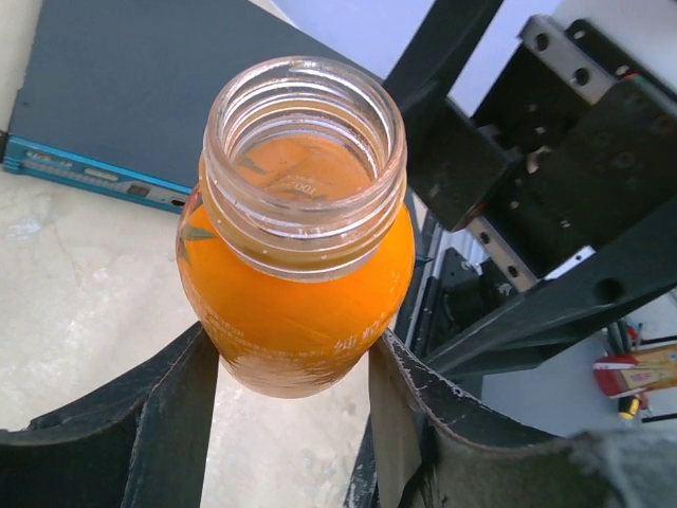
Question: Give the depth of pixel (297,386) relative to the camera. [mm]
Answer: In this image, the depth of pixel (297,386) is roughly 125 millimeters.

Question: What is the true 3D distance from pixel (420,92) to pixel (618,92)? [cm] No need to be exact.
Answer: The distance from pixel (420,92) to pixel (618,92) is 7 centimeters.

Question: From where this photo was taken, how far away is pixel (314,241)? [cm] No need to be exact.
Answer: The range from the camera to pixel (314,241) is 8 centimeters.

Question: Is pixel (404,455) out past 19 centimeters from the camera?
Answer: No

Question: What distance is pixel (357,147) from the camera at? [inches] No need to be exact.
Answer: The depth of pixel (357,147) is 3 inches.

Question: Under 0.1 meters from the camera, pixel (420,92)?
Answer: No

